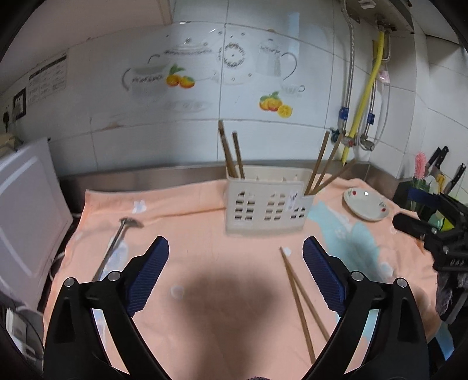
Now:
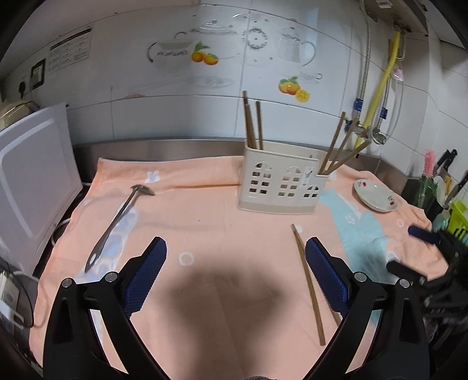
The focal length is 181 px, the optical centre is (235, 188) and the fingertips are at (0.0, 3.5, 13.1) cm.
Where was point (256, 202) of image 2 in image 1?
[243, 228]
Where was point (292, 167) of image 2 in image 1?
[276, 192]
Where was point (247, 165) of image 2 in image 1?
[230, 194]
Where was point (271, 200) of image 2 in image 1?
[257, 225]
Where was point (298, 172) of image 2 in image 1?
[283, 196]
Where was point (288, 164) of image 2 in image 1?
[271, 190]
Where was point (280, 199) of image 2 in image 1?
[267, 223]
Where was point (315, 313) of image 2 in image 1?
[304, 334]
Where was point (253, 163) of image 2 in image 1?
[236, 192]
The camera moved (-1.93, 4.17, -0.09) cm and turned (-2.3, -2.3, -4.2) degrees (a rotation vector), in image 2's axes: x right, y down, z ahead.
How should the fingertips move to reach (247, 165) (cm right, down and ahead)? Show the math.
Same point in image 1: (230, 194)
Lens distortion: small
Corrected for the turn = (230, 194) rotated by (2.3, 2.3, 4.2) degrees = (237, 187)
Parallax in y = 187 - 165 = 22 px
Pixels from centre = 187 - 188 = -1 px
Depth = (focal length · move down - pixels from centre · move ahead) / parallax = (181 · 4.17 - (-1) · (-0.09)) / 22 = (754.77 - 0.09) / 22 = 754.68 / 22 = 34.3 cm
Right of the camera ≈ 2.2 cm
Down from the camera ≈ -4.5 cm
Offset = (right, down, depth) - fingertips = (2.2, -4.5, 34.3) - (0.0, 3.5, 13.1) = (2.2, -8.0, 21.2) cm
If I closed now, would that point be between the fingertips? no
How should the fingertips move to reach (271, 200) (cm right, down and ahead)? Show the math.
Same point in image 1: (257, 225)
Lens distortion: too large to triangulate
Depth ≈ 38.1 cm
Right of the camera = (x - centre x) · depth / focal length = (271 - 235) · 38.1 / 181 = 7.6 cm
Down from the camera = (y - centre y) · depth / focal length = (200 - 188) · 38.1 / 181 = 2.5 cm
Offset = (right, down, depth) - fingertips = (7.6, 2.5, 38.1) - (0.0, 3.5, 13.1) = (7.6, -1.0, 25.0) cm
If I closed now, would that point be between the fingertips? no
